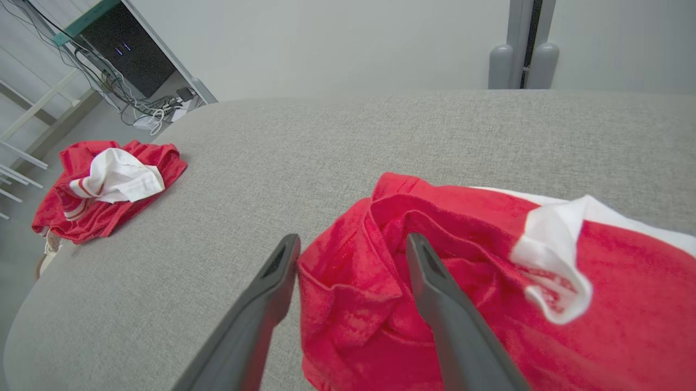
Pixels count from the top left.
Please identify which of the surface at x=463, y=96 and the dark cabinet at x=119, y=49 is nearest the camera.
The surface at x=463, y=96, I think.
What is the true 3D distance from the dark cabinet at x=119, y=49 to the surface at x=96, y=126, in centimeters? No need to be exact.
Best guess: 52 cm.
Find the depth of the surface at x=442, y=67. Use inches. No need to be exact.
Around 22 in.
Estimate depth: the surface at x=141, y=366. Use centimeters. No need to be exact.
Depth: 21 cm.
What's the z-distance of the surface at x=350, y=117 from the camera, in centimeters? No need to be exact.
The depth is 29 cm.
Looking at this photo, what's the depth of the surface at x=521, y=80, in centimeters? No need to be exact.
The depth is 51 cm.
